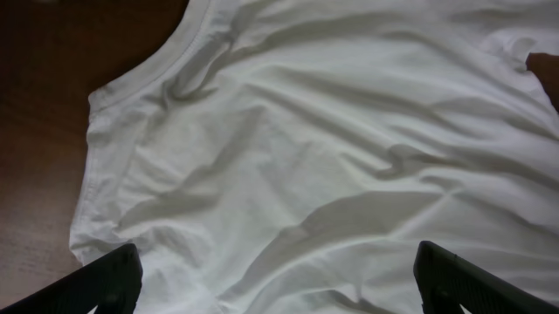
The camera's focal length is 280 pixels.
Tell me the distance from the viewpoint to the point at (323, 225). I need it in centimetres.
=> 29 centimetres
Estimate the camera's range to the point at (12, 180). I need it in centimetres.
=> 26 centimetres
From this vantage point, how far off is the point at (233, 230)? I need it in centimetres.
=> 29 centimetres
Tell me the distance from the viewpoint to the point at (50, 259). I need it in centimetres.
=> 28 centimetres
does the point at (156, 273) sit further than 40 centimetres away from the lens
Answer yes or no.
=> no
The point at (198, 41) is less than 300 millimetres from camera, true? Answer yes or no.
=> yes
